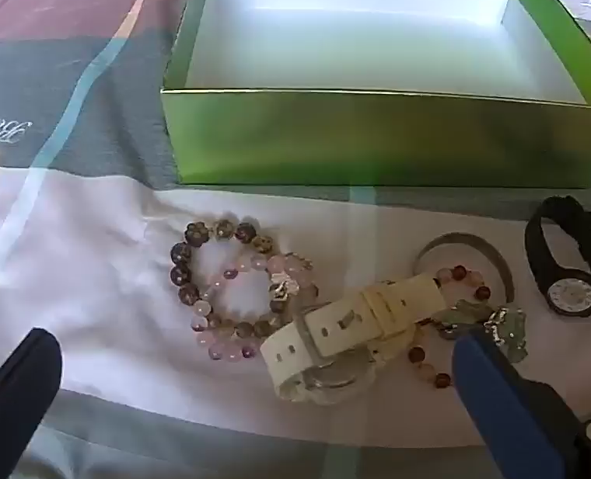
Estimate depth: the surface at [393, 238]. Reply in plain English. Roughly 25.9 centimeters.
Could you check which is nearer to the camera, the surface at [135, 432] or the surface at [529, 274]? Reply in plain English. the surface at [135, 432]
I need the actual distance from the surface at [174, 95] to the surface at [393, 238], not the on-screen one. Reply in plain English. Looks like 13.7 centimeters.
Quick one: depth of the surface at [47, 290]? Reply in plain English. Somewhere near 23.2 centimeters.
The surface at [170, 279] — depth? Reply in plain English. Estimated at 24.0 centimeters.
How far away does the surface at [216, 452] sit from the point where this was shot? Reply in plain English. Somewhere near 19.4 centimeters.
